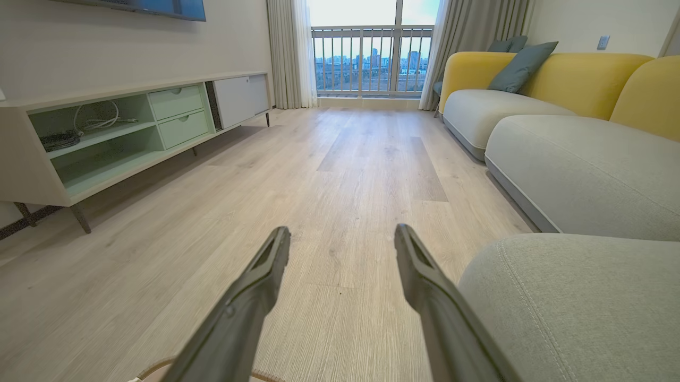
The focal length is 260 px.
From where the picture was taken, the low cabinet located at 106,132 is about 1.17 m away.
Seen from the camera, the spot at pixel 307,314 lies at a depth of 0.73 m.
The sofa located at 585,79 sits 1.57 m from the camera.
